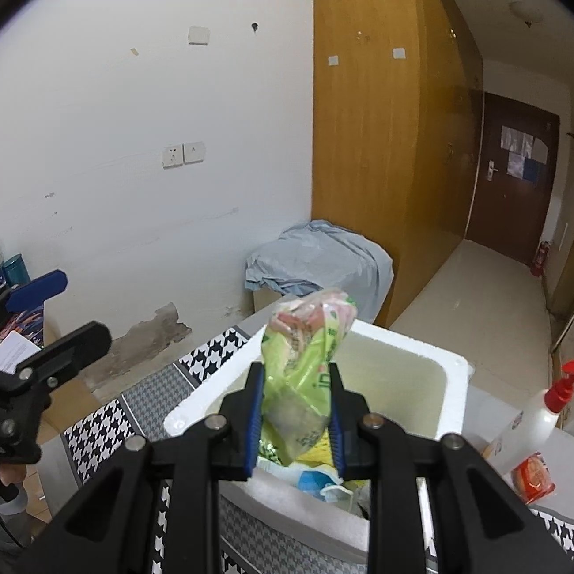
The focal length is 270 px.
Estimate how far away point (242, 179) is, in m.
1.113
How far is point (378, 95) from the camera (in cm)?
93.3
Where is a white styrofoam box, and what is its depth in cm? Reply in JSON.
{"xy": [411, 381], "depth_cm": 22.2}
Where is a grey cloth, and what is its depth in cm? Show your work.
Location: (313, 256)
Edges: (259, 247), (391, 283)
Size in pixels = √((391 - 259)² + (283 - 247)²) = 137 px
Physical size ≈ 68.3 cm
Distance = focal length · physical size / size in pixels = 270 · 68.3 / 137 = 134.6 cm
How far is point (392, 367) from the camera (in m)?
0.228
